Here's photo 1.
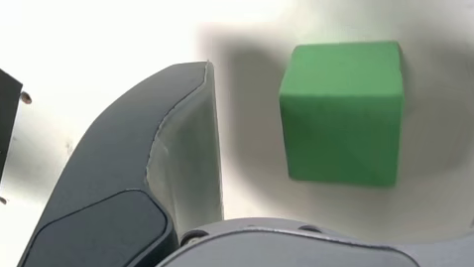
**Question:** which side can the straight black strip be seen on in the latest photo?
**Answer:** left

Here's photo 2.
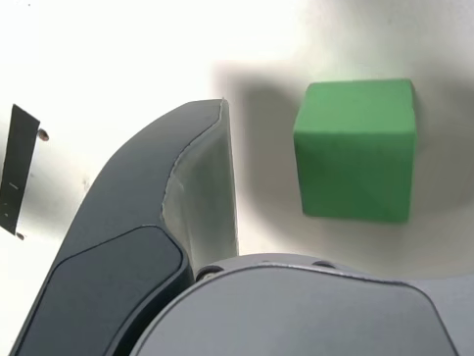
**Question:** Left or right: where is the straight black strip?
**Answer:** left

